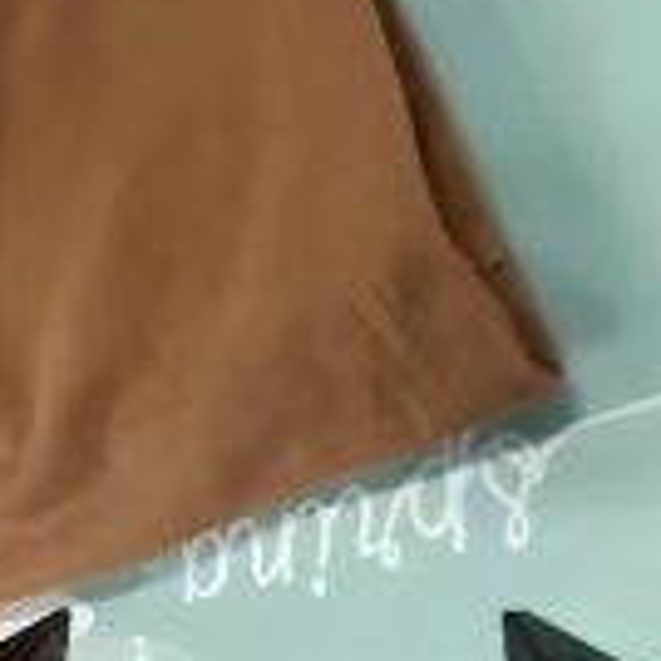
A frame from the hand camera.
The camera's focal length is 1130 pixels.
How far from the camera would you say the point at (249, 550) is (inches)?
10 in

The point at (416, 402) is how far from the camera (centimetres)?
21 cm

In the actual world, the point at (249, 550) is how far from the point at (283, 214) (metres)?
0.08 m

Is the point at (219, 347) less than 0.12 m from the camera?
no

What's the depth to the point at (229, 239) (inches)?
9 in

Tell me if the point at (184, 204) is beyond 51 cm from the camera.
no

